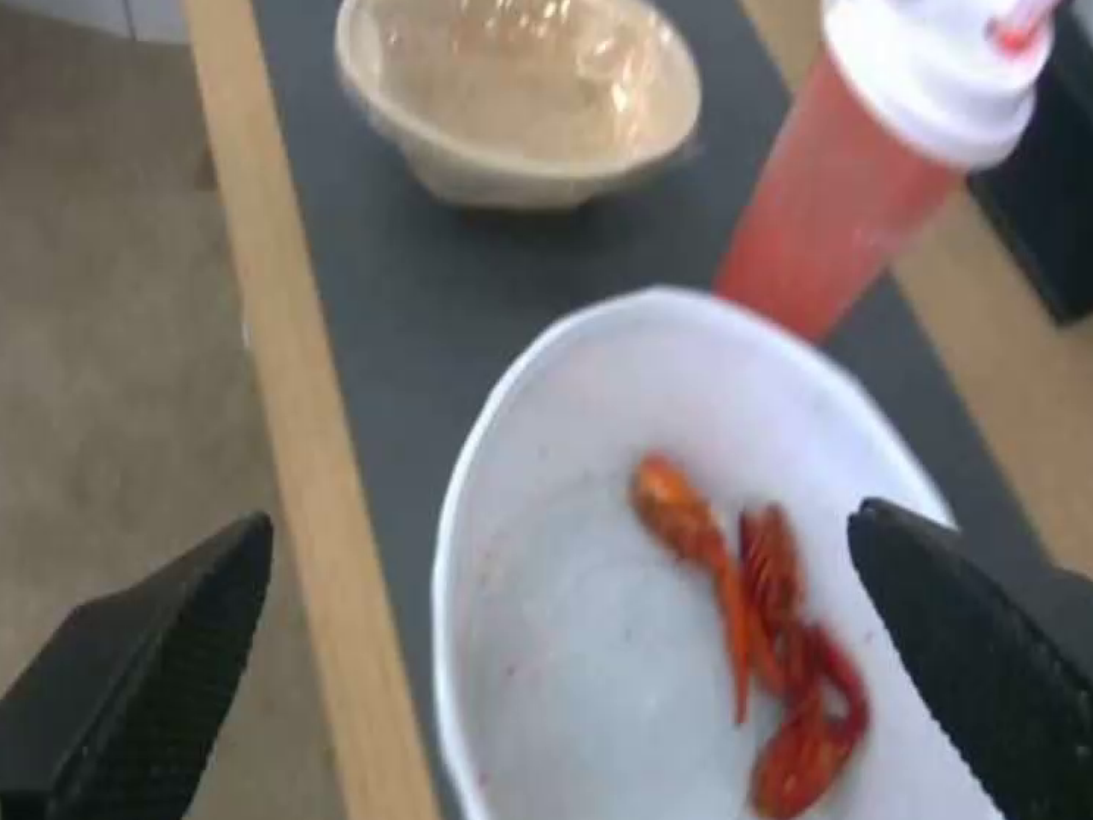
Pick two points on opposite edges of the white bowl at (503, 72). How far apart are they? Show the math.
True size ≈ 21.7 cm
Opposite edges: (340, 72), (697, 72)
Size in the image = 697 - 340 = 357 px
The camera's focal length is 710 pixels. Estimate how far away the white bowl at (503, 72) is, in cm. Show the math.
Distance from the camera = focal length * true size / size in the image = 710 * 21.7 / 357 = 43.2 cm
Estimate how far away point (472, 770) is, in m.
0.236
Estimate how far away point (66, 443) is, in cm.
113.2
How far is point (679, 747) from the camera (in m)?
0.350
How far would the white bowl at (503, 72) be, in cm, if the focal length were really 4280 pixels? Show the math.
Distance from the camera = focal length * true size / size in the image = 4280 * 21.7 / 357 = 260.2 cm
